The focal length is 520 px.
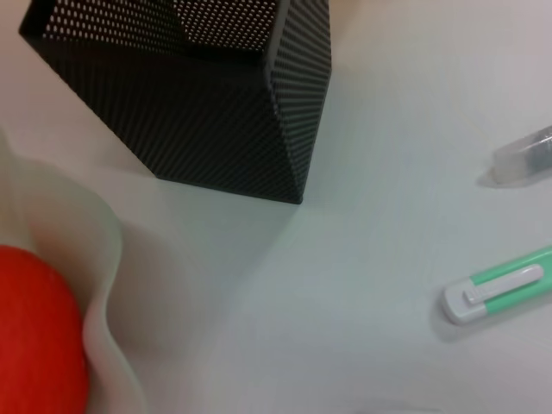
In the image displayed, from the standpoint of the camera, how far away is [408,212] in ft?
0.76

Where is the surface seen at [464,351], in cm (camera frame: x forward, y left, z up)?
(21.0, -7.7, -5.6)

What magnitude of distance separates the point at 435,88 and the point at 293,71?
101 mm

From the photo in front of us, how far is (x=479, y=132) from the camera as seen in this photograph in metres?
0.24

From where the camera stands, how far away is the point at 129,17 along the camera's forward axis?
0.20m

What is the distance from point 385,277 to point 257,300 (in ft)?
0.18

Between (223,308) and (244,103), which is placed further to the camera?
(223,308)

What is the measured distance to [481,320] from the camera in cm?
21.2

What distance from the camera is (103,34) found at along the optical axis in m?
0.18

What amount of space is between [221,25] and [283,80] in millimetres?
109

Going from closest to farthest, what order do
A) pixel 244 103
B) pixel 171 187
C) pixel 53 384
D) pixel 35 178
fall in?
pixel 244 103 → pixel 53 384 → pixel 35 178 → pixel 171 187

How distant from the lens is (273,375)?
219 millimetres

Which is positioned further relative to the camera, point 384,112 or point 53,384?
point 384,112

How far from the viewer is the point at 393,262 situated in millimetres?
225

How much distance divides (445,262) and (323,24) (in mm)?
110

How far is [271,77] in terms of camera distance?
14.6cm

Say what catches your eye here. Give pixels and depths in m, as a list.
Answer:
- pen holder (215, 96): 0.157 m

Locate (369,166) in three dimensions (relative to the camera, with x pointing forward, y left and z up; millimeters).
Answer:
(240, -45, 19)
